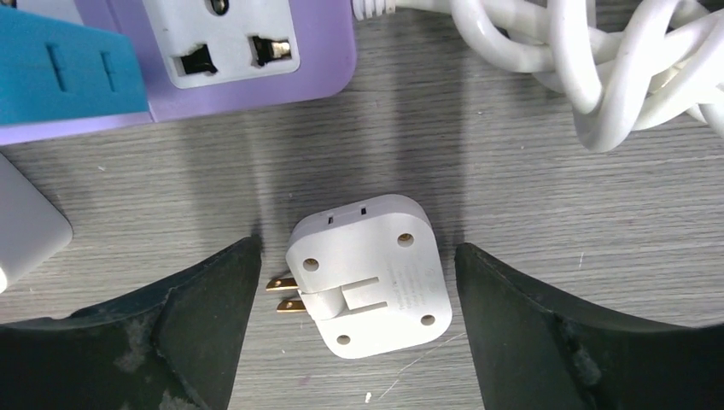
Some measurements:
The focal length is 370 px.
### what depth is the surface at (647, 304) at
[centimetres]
16.8

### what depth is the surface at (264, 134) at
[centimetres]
13.0

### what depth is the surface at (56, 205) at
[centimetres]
14.2

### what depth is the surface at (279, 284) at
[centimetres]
15.7

